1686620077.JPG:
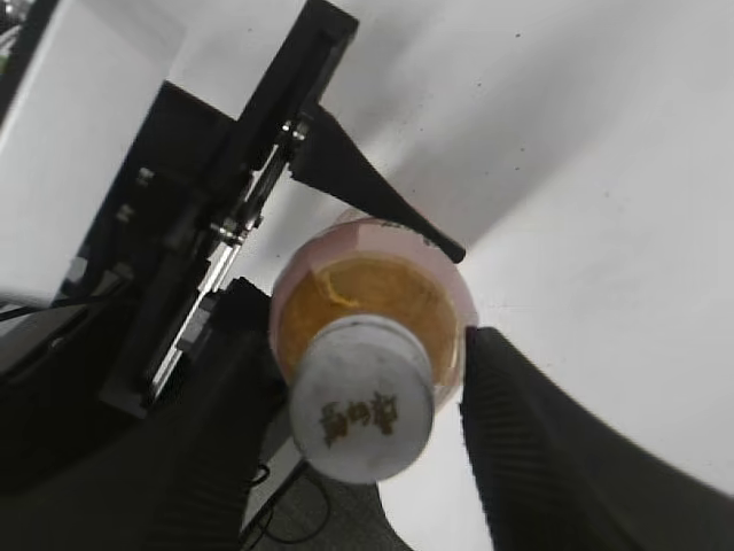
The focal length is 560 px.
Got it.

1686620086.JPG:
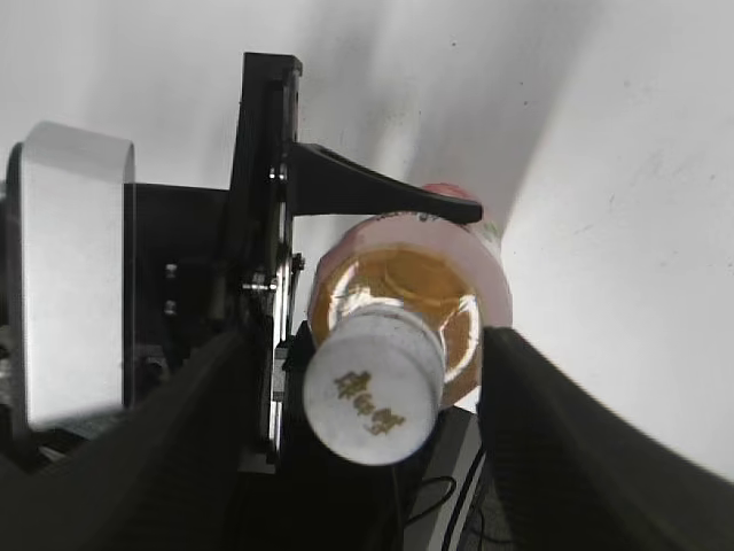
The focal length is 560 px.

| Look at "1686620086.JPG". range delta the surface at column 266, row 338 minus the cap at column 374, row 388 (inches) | 4 |
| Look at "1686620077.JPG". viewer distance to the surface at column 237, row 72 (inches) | 11 |
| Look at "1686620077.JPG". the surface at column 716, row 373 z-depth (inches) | 12 |
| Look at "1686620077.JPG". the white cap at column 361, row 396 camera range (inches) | 4 |
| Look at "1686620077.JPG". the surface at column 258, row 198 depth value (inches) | 7 |
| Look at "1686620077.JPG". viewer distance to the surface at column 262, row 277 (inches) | 13 |
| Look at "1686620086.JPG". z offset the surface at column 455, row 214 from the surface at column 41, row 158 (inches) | 3 |
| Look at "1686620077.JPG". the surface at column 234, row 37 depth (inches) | 11 |
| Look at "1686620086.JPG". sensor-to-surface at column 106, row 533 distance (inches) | 2 |
